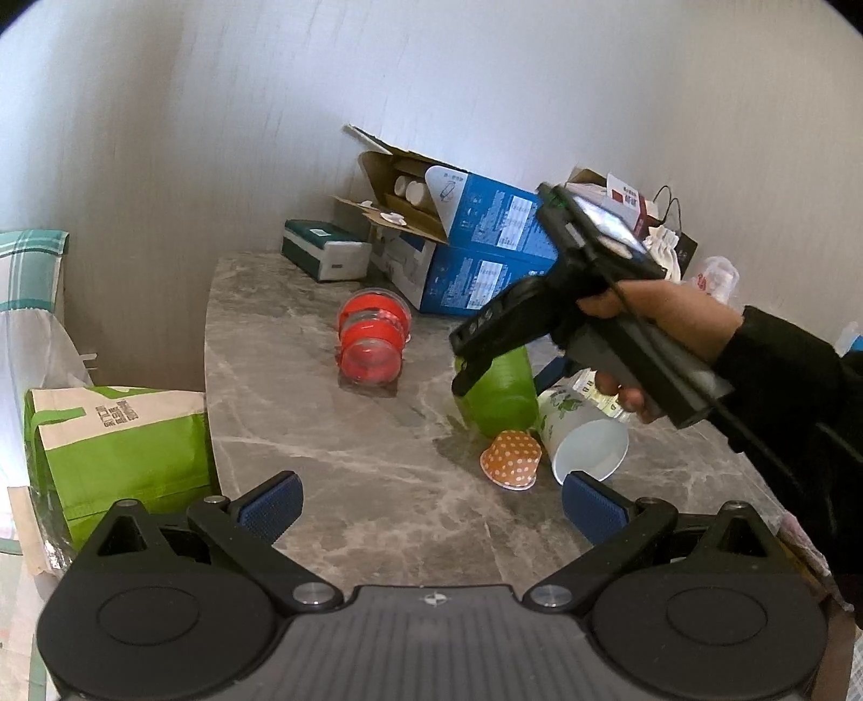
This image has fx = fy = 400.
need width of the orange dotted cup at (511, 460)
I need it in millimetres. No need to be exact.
about 45 mm
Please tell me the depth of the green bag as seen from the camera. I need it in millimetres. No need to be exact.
about 288 mm
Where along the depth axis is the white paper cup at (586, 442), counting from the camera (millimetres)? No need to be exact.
about 299 mm
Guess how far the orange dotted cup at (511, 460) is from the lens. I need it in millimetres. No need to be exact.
about 297 mm
